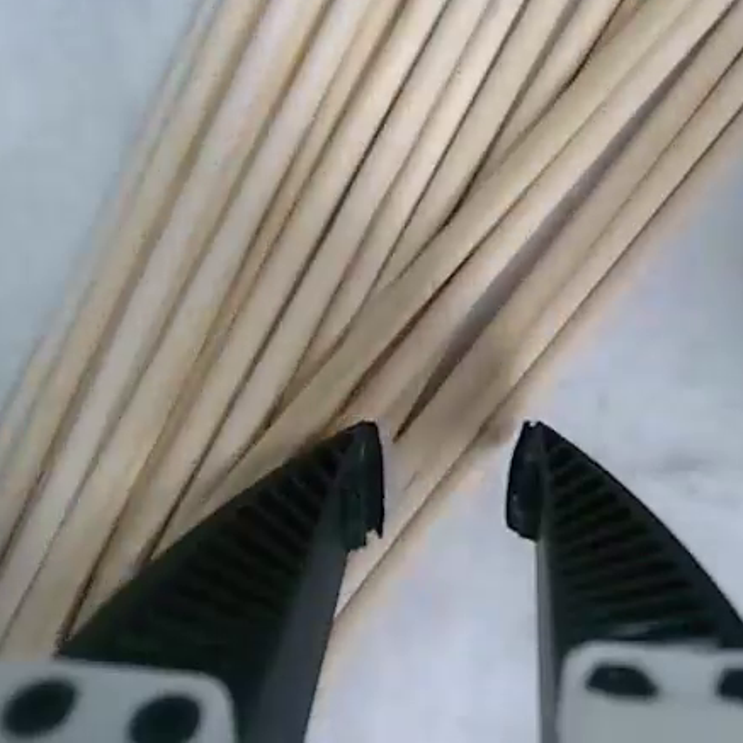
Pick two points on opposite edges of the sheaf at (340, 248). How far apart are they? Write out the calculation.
Physical size ≈ 9.1 cm
Opposite edges: (157, 101), (524, 396)
Size in pixels = sqrt((524 - 157)^2 + (396 - 101)^2) = 471 px
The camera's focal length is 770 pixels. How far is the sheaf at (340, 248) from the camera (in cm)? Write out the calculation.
Depth = focal length * physical size / size in pixels = 770 * 9.1 / 471 = 14.9 cm
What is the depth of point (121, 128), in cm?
15.0
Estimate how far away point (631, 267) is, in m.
0.147
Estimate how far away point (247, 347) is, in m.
0.151
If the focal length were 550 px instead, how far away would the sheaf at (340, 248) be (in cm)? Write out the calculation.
Depth = focal length * physical size / size in pixels = 550 * 9.1 / 471 = 10.6 cm
